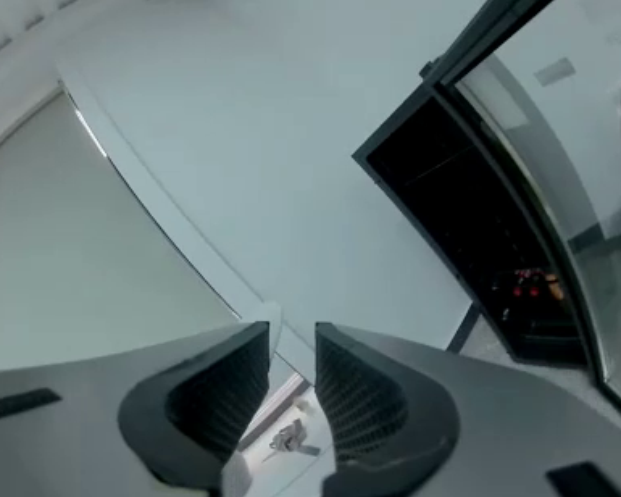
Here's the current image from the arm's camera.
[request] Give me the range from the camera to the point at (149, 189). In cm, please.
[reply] 76.2 cm
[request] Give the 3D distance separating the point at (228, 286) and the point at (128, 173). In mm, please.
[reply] 576 mm
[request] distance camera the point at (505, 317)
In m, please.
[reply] 0.730 m
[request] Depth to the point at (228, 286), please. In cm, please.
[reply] 80.8 cm
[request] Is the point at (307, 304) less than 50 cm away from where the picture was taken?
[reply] no
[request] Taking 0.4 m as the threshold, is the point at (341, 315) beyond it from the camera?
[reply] yes
